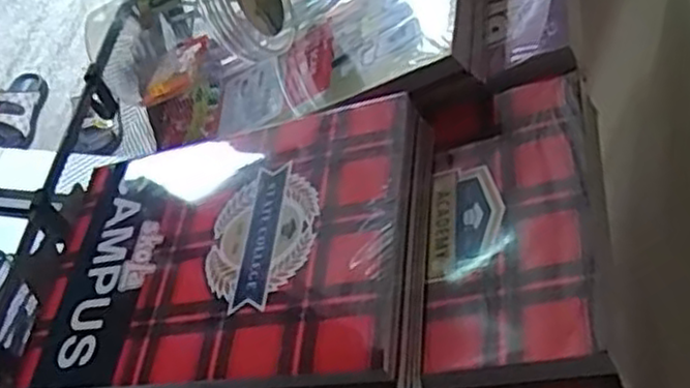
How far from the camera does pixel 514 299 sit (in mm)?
366

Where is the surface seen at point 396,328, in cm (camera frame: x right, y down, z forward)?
(2.5, 6.4, 36.1)

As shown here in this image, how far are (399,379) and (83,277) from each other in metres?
0.221

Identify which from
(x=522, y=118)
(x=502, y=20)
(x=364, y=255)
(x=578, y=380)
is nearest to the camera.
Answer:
(x=578, y=380)

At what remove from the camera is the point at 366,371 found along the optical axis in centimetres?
34.7

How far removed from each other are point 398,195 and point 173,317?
0.461ft

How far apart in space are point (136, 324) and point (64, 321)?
0.058 meters

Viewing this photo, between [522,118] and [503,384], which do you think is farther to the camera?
[522,118]

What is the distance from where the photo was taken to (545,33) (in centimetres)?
43.7

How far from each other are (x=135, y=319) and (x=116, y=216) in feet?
0.288

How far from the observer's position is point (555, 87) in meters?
0.424

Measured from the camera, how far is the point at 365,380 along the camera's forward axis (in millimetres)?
352

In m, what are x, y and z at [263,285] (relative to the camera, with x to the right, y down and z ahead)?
(-0.043, 0.048, 0.400)

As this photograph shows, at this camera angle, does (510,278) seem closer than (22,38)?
Yes

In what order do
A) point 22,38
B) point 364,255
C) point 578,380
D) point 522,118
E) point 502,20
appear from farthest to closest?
point 22,38
point 502,20
point 522,118
point 364,255
point 578,380

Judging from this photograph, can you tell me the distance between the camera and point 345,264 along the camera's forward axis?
38.3 centimetres

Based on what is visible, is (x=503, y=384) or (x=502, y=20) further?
(x=502, y=20)

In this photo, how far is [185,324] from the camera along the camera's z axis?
40.6cm

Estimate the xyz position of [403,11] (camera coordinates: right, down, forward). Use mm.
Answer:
(36, -113, 475)

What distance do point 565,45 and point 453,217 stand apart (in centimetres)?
11.7

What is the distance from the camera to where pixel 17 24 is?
178.6 centimetres

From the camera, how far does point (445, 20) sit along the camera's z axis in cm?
44.5

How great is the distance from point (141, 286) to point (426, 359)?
17.6 centimetres
